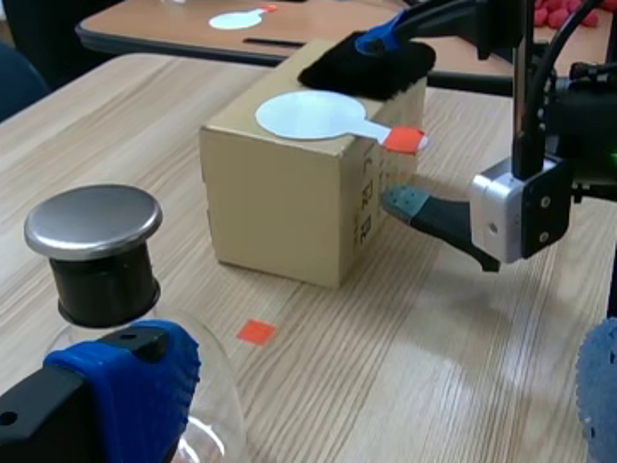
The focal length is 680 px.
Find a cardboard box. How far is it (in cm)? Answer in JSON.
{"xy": [281, 216], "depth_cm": 43.9}
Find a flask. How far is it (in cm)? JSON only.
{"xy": [99, 269], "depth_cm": 24.3}
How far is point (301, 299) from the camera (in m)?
0.455
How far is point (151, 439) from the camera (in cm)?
11.3
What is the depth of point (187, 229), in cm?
52.2
